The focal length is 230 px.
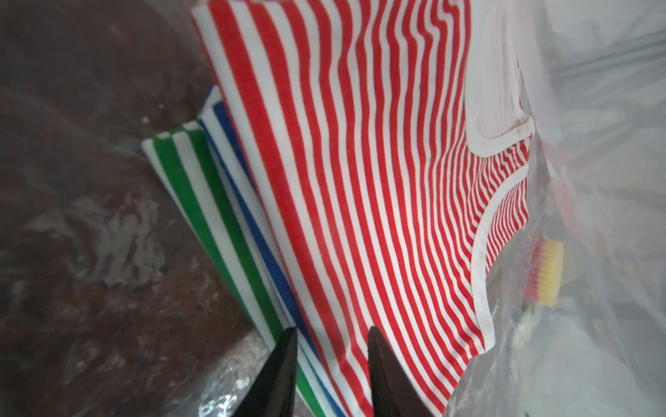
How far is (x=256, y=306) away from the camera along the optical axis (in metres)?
0.090

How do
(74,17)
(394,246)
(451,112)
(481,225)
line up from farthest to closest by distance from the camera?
(481,225) > (451,112) > (394,246) > (74,17)

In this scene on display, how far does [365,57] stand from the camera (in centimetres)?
9.3

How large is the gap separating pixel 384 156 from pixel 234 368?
109mm

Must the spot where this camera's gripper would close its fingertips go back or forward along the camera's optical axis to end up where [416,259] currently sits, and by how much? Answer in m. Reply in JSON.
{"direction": "forward", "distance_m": 0.048}

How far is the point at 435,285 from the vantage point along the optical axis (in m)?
0.161

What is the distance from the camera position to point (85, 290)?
0.067 meters

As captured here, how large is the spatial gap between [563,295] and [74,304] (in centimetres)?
72.8

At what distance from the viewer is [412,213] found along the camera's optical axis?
0.137 metres

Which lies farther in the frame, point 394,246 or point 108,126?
point 394,246

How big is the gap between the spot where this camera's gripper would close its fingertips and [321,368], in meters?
0.019

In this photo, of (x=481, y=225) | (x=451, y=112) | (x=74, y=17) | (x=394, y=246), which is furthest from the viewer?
(x=481, y=225)

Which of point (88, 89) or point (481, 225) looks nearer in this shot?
point (88, 89)

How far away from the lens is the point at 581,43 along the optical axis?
0.473 meters

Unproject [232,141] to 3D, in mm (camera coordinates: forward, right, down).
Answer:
(72, -30, -19)

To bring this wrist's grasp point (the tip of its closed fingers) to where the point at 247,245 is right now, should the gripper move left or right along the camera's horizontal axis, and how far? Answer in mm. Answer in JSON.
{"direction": "left", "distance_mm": 30}

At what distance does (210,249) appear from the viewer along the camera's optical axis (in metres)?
0.079

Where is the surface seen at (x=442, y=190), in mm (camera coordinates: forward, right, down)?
(158, 75, -10)

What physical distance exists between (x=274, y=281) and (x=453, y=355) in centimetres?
16.3

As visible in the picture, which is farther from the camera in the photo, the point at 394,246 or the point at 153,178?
the point at 394,246

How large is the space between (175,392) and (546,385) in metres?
0.728

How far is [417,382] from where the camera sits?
0.151m

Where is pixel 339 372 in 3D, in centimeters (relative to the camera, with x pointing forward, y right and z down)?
(10.8, 0.4, 7.2)

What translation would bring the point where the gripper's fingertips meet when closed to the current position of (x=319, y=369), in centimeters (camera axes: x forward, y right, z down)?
(0.8, -0.5, 1.7)

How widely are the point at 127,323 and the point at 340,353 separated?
3.23 inches

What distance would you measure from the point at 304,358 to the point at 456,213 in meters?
0.141

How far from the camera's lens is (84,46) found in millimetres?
64
